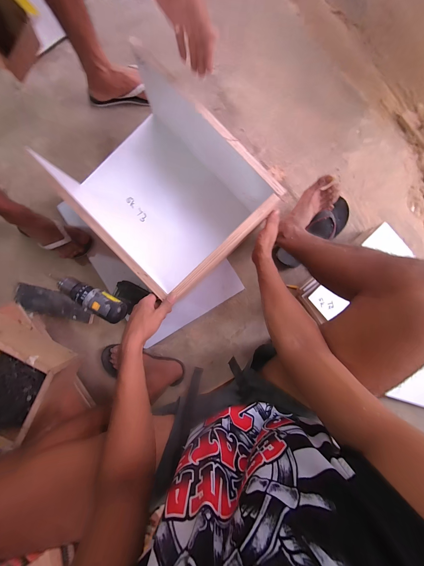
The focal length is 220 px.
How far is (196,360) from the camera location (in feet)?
2.369

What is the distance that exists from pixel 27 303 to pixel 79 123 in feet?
2.001

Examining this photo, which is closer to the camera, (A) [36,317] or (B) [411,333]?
(B) [411,333]

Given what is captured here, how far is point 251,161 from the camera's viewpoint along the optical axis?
0.472 metres

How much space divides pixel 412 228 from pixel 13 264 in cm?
138.4

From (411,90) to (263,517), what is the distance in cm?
129.2

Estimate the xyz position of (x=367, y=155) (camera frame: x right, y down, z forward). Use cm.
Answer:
(53.3, -43.9, 74.7)

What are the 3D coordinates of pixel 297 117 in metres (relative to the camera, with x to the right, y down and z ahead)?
(0.287, -0.555, 0.731)

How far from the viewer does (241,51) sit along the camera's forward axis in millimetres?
681

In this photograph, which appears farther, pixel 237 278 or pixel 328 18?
pixel 328 18

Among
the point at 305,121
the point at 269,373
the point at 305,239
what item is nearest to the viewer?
the point at 269,373

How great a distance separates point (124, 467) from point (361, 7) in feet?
5.060

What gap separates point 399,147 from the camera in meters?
0.778

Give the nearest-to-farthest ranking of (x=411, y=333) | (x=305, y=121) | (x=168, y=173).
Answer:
(x=411, y=333) < (x=168, y=173) < (x=305, y=121)

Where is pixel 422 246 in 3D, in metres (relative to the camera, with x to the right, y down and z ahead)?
(0.730, -0.127, 0.752)

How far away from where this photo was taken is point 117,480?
0.311 m

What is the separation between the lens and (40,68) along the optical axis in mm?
693

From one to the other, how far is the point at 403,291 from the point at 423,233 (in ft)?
2.187

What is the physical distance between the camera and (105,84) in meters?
0.629

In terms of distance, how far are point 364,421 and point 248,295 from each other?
49.1 cm

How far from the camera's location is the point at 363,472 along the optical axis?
19.3 cm

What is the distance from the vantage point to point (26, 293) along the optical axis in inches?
27.60
